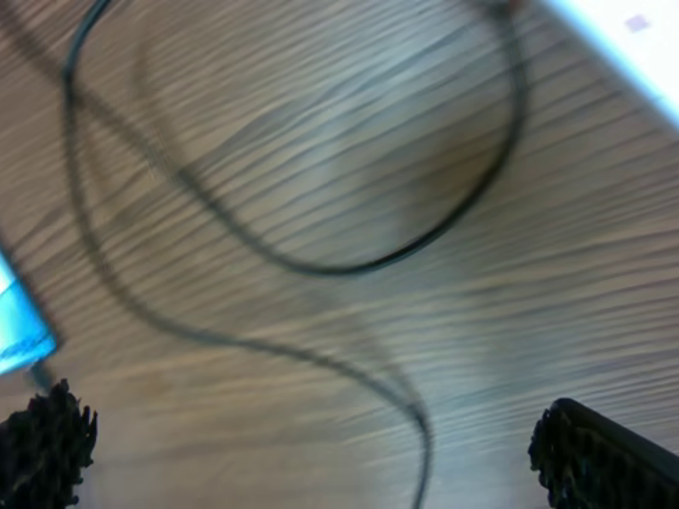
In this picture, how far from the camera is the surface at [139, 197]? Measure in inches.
The z-distance from the camera to the surface at [139, 197] is 11.1 in.
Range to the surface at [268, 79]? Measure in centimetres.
The z-distance from the camera to the surface at [268, 79] is 24.3 cm.
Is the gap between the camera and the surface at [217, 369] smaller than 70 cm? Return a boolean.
True
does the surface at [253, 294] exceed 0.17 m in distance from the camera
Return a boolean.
True
